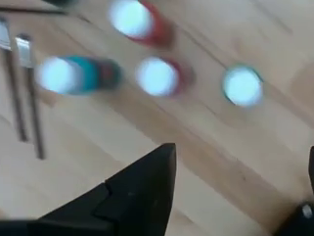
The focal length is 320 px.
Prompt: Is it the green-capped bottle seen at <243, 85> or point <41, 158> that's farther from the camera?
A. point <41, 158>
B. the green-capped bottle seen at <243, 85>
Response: A

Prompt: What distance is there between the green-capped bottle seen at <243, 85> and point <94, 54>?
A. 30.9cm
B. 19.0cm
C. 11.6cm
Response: B

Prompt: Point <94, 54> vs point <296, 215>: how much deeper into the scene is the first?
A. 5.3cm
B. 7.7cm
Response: A

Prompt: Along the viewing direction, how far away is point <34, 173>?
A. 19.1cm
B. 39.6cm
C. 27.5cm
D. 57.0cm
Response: B

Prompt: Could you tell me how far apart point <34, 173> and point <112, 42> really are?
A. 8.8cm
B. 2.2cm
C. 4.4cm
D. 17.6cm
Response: D

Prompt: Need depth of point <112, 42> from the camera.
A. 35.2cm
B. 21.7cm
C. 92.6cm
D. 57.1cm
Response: A

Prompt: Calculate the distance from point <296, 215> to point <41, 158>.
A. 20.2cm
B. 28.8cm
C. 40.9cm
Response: B

